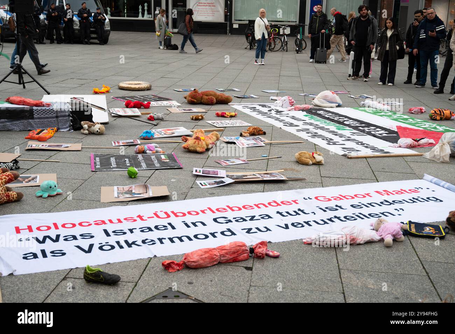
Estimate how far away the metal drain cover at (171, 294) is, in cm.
267.8
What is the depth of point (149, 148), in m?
5.582
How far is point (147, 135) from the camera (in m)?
6.152
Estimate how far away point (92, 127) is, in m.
6.301
